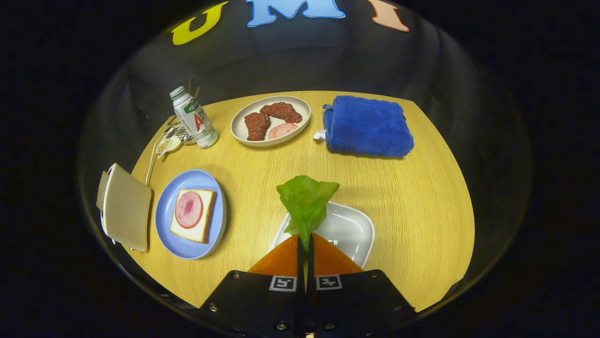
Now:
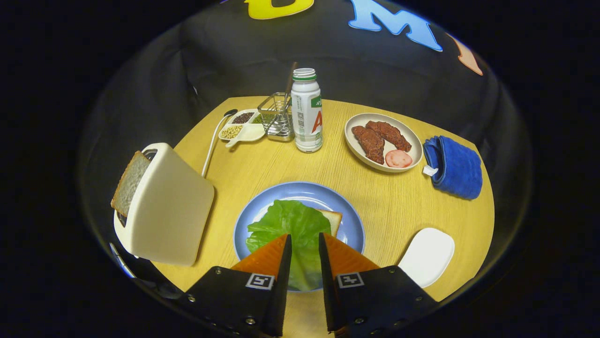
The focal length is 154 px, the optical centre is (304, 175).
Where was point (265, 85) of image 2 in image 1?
hidden
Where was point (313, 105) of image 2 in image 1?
[187, 111]
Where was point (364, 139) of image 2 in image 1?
[250, 123]
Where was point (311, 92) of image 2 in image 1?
[183, 103]
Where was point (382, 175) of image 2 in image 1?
[263, 151]
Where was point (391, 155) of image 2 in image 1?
[275, 130]
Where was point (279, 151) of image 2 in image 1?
[189, 152]
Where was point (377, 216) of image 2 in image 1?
[250, 190]
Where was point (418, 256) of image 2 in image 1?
hidden
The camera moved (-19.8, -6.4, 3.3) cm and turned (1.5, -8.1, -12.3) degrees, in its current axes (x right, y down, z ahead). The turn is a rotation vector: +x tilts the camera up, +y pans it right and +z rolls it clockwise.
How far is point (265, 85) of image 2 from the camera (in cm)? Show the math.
Same point in image 1: hidden, so can't triangulate
Depth by eye ≈ 55.0 cm
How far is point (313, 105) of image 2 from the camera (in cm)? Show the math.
Same point in image 1: (187, 111)
Lens distortion: too large to triangulate
Depth by eye ≈ 23.9 cm
